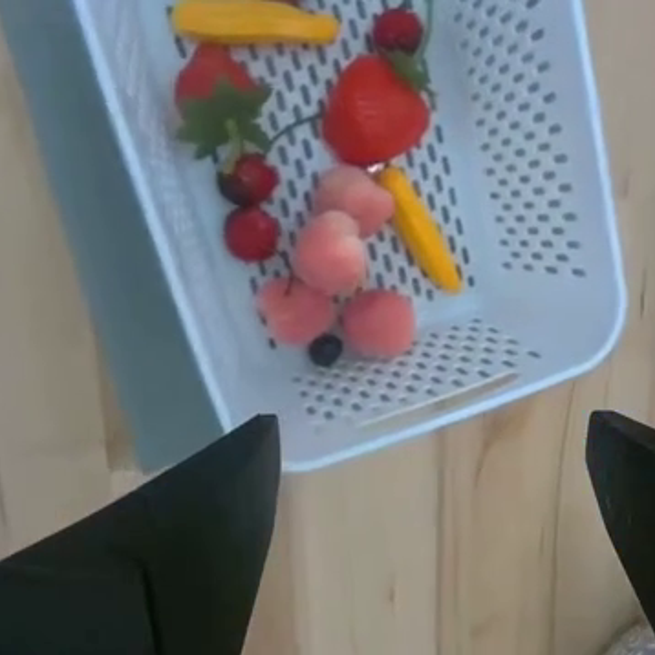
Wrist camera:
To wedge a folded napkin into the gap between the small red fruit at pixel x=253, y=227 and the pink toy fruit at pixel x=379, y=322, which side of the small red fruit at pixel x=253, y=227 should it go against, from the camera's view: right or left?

Right

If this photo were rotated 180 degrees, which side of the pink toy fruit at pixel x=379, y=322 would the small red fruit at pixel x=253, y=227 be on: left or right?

Right

